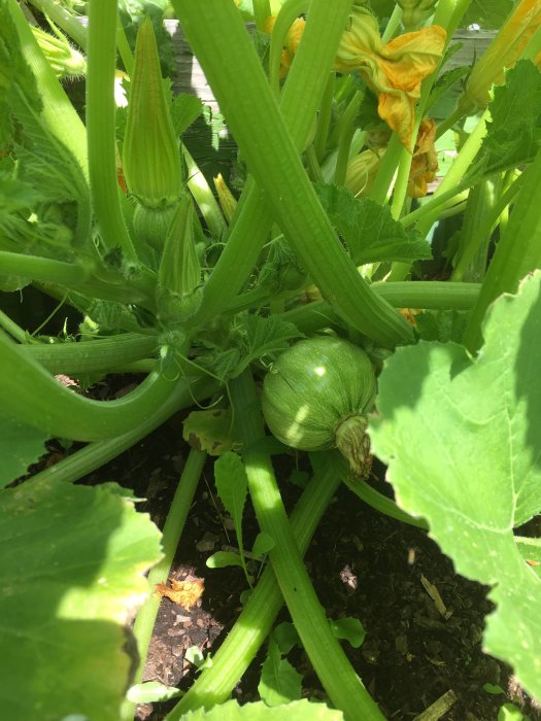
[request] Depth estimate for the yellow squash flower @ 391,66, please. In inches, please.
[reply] It's 27.3 in away.
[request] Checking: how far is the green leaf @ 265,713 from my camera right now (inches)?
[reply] 23.8 in.
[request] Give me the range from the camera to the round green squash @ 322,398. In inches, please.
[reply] Around 27.9 in.
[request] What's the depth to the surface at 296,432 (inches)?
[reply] Looks like 28.1 in.
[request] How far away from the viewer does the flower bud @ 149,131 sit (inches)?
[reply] Roughly 23.9 in.
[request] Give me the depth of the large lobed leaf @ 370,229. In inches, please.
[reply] Around 25.1 in.
